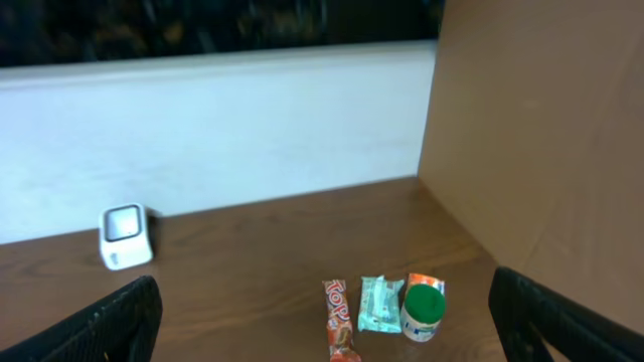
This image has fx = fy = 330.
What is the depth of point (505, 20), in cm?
58.6
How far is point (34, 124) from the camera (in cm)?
64.2
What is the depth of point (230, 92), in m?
0.715
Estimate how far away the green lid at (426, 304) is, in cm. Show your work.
True size ≈ 6.2 cm
Edges: (407, 295), (443, 313)
Size in pixels = sqrt((443 - 407)^2 + (313 - 295)^2) = 40 px
Distance = focal length * true size / size in pixels = 330 * 6.2 / 40 = 51.1 cm
